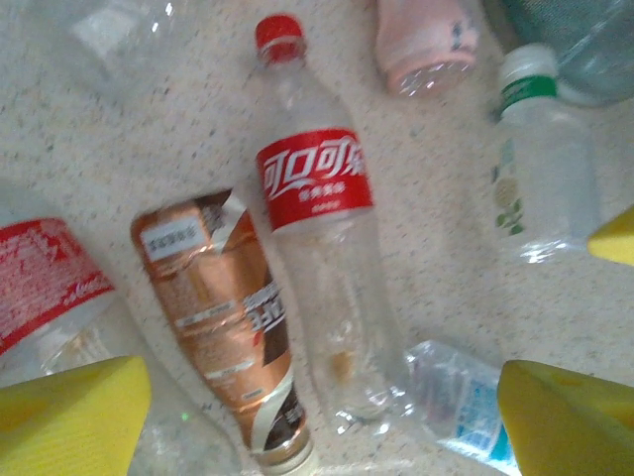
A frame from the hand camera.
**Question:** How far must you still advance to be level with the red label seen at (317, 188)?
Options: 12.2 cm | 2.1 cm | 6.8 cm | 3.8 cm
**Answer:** 12.2 cm

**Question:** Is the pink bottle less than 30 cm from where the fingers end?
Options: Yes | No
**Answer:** Yes

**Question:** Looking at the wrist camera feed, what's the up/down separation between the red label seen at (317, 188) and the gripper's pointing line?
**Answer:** up: 0.4 cm

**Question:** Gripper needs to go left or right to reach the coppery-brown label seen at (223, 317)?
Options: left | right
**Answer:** left

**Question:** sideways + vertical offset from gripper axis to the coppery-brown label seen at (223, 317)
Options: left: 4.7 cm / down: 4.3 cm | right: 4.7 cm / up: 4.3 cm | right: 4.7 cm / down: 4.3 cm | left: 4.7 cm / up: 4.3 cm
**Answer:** left: 4.7 cm / down: 4.3 cm

